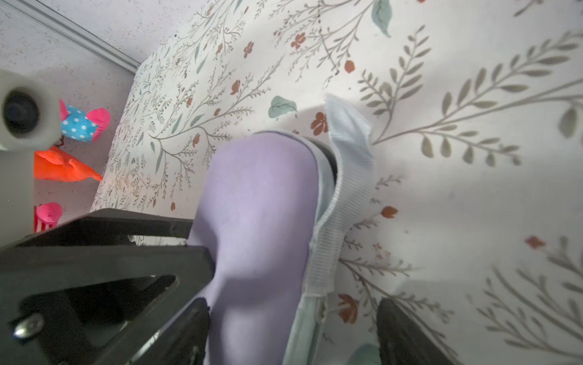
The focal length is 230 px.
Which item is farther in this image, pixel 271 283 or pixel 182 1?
pixel 182 1

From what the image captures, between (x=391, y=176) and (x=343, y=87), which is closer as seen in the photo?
(x=391, y=176)

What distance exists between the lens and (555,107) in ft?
0.26

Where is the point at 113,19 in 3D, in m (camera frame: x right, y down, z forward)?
(-0.397, -0.338, 0.509)

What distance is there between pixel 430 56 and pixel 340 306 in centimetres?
12.4

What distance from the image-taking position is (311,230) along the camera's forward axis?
9.9 centimetres

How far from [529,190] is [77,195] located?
74.5 cm

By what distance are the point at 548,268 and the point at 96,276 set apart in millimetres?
160

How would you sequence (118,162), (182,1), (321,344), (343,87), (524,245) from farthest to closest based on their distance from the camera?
(118,162) → (182,1) → (343,87) → (321,344) → (524,245)

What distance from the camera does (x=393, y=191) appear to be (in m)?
0.11

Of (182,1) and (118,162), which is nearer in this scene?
(182,1)

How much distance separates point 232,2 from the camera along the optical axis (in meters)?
0.30

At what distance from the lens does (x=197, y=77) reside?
30.9 centimetres

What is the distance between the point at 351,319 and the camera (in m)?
0.10

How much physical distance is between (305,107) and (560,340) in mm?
151

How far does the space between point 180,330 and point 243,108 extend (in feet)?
0.58

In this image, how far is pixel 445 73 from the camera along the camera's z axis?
10.8 cm

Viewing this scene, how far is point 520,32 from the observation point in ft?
0.31

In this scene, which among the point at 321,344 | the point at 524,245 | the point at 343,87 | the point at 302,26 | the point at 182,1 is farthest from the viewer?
the point at 182,1

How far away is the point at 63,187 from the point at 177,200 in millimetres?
473

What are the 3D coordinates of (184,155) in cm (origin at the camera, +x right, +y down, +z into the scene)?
(-12.9, -3.1, 27.4)

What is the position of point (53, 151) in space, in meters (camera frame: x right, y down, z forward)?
(-0.505, -0.062, 0.484)

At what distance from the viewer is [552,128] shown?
0.260 feet
